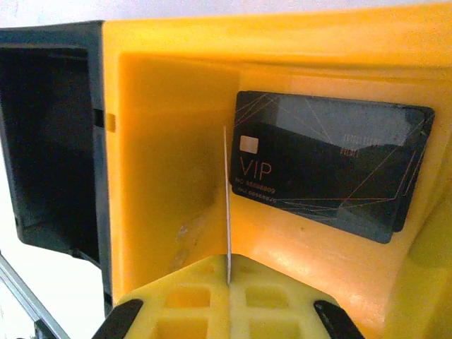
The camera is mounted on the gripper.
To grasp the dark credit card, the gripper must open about 59 mm.
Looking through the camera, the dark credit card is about 127 mm away.
